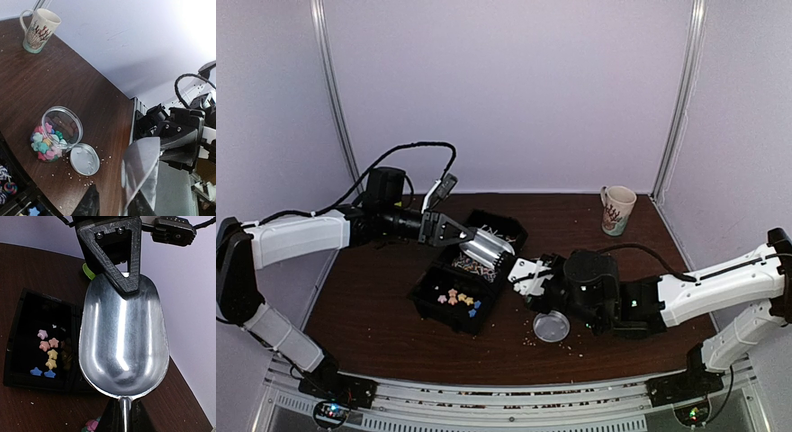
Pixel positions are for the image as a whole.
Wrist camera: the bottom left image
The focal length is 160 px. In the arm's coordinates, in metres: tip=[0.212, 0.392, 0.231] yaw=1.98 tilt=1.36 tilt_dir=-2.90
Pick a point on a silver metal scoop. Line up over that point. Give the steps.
Silver metal scoop: pixel (120, 344)
Going straight down, the gripper lands at: (125, 403)
Error right in the image ≈ -0.011 m
Error up in the image ≈ 0.040 m
Image right, in the arm's axes = (cos(yaw), sin(yaw)) = (cos(1.98), sin(1.98)) = (-0.398, 0.917)
Image up, in the arm's axes = (-sin(yaw), cos(yaw)) = (-0.917, -0.398)
Move = error right × image right + error up × image up = -0.011 × (-0.398, 0.917) + 0.040 × (-0.917, -0.398) = (-0.032, -0.026) m
Target = tip + move = (0.212, 0.392) + (-0.032, -0.026) = (0.180, 0.366) m
Distance to move = √((-0.032)² + (-0.026)²) = 0.041 m
Lined up before moving (within 0.02 m)? 0.041 ≥ 0.02, so no
